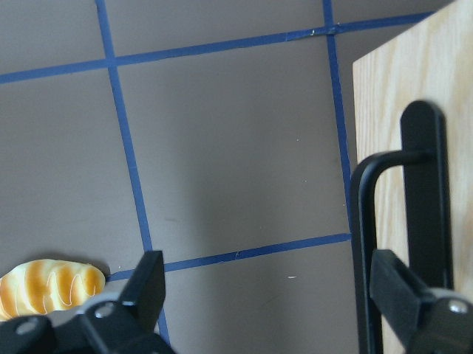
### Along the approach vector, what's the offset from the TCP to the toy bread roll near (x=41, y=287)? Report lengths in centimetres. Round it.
18

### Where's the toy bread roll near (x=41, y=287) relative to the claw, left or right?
left

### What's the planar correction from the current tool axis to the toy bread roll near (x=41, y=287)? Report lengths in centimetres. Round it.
23 to the left and 12 down

